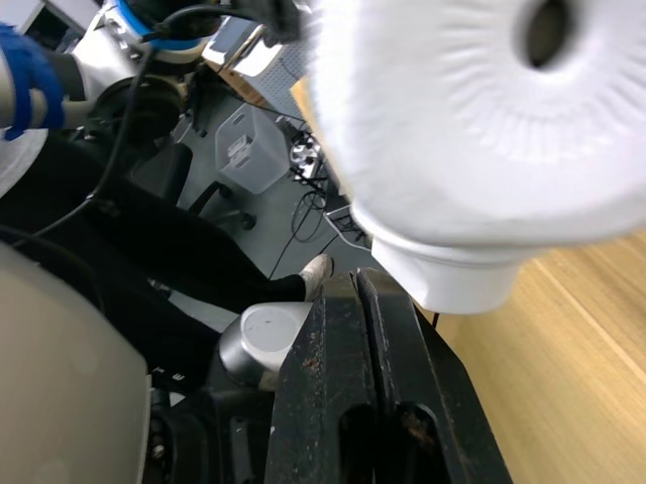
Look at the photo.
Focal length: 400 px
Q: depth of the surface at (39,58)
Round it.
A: Maybe 10 inches.
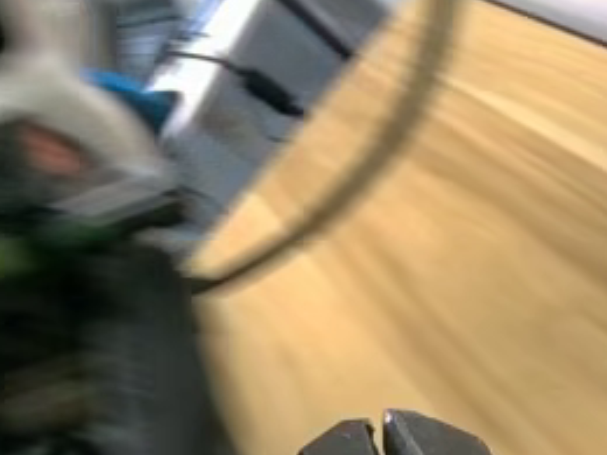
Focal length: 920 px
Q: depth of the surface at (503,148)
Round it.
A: Maybe 19 inches.
